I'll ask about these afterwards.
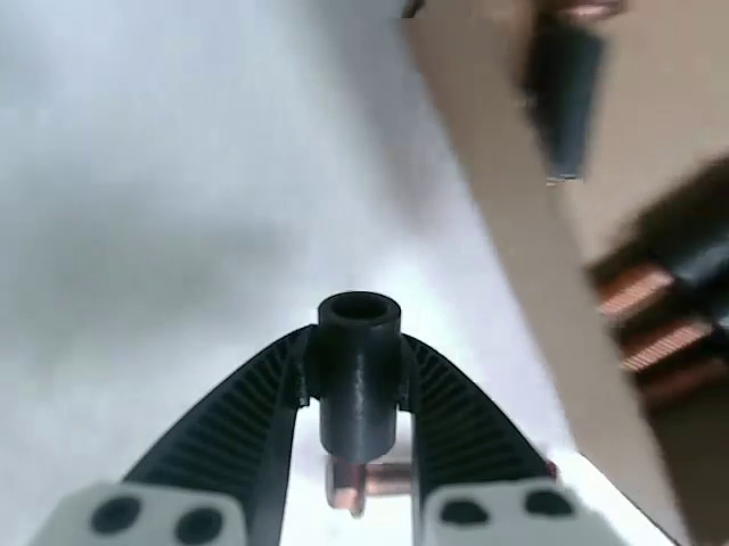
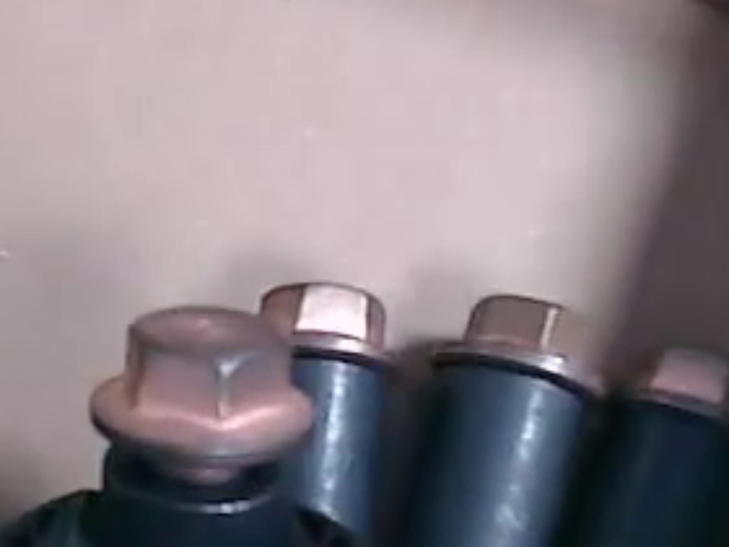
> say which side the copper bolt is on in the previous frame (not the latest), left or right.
Right.
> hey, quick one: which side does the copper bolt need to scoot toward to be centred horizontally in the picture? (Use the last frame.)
Right.
